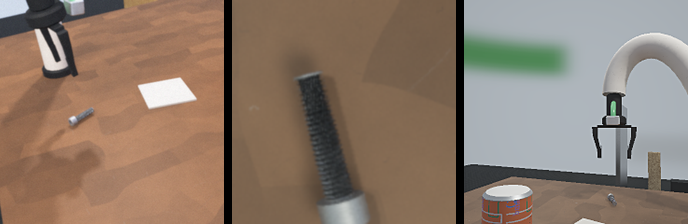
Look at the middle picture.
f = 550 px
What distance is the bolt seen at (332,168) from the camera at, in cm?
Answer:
About 20.4 centimeters
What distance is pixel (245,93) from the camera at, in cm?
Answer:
About 21.3 centimeters
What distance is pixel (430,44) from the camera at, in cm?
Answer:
About 21.5 centimeters
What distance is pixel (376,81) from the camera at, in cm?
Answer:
About 21.5 centimeters
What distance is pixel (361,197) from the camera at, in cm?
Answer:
About 20.3 centimeters
